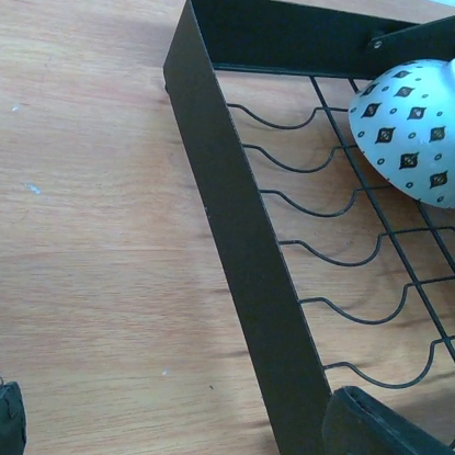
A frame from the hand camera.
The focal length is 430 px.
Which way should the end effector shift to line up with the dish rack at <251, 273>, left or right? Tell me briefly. Right.
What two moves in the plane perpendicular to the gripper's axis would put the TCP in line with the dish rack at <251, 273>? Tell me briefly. Shift 4 cm right and 2 cm down.
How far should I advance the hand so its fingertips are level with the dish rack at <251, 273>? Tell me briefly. Around 11 cm to go.
